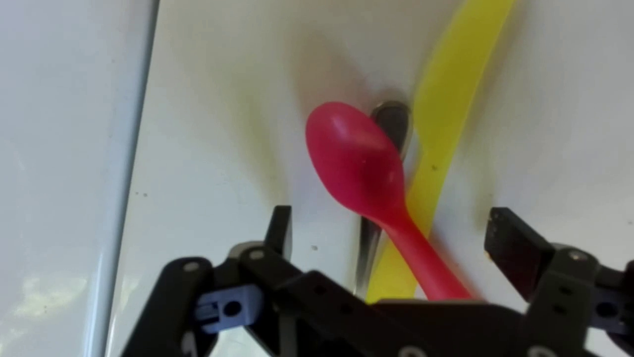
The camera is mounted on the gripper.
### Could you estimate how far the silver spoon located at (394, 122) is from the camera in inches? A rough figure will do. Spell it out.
six inches

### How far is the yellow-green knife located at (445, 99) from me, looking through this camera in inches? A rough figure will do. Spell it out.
six inches

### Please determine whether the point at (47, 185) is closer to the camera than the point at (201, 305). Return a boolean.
false

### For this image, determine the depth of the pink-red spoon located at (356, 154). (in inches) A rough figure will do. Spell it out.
six inches

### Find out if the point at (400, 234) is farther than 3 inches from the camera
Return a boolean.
true

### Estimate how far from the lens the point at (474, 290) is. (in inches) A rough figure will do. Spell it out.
seven inches

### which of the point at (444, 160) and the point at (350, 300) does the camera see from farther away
the point at (444, 160)

